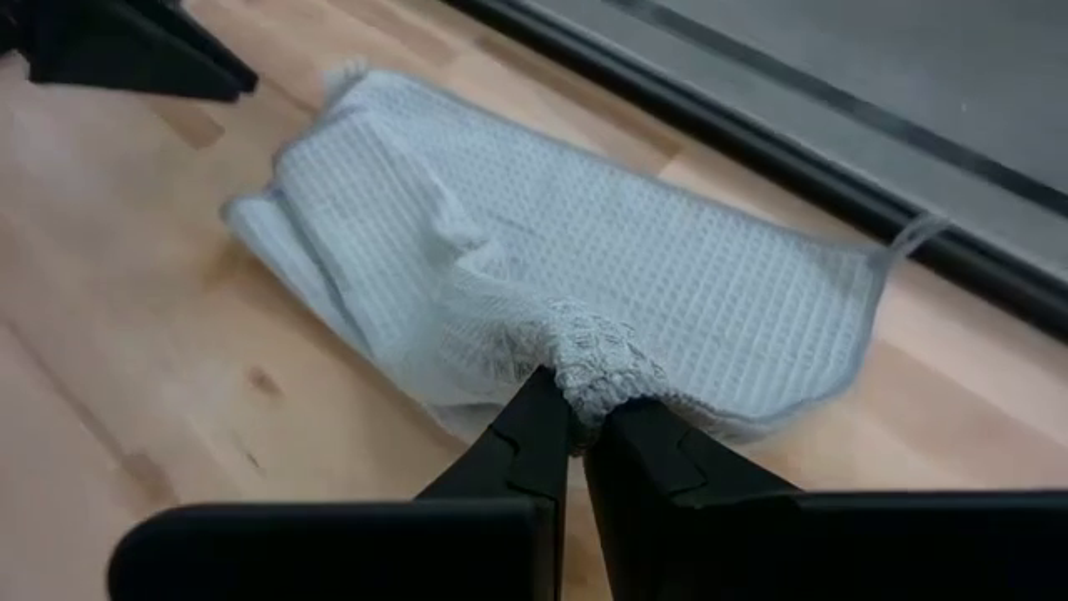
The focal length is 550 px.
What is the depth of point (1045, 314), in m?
0.270
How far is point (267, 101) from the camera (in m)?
0.378
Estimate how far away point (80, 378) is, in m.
0.289
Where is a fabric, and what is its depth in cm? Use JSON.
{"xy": [469, 219], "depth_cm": 30.7}
